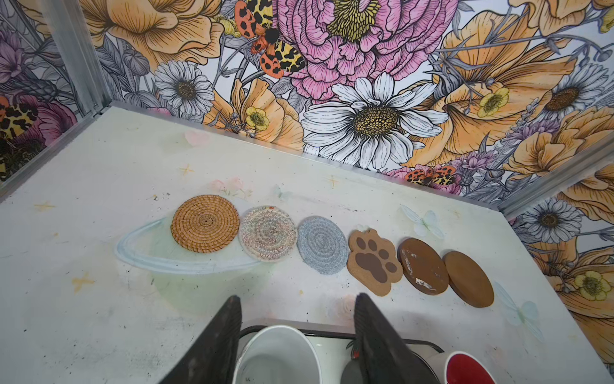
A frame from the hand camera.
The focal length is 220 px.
What's the straight-line gap from fingertip to the light blue cup seen at x=276, y=355?
Answer:
0.227 m.
